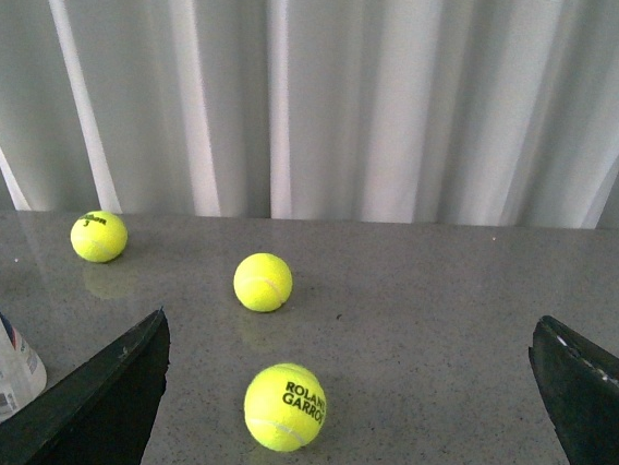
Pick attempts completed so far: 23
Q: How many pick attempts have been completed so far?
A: So far, 23 pick attempts have been completed.
Q: Estimate the camera's range to the ball at [284, 406].
A: 0.331 m
Q: By how much does the camera's distance to the spot at [477, 226] exceed its distance to the spot at [551, 15]?
A: 0.162 m
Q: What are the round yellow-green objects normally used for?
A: Playing tennis
Q: How long would a straight line from the spot at [116, 21] to the ball at [284, 406] be?
A: 0.545 m
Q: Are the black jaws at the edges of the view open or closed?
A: Open
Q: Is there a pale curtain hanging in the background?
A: Yes, a pale curtain hangs across the background.
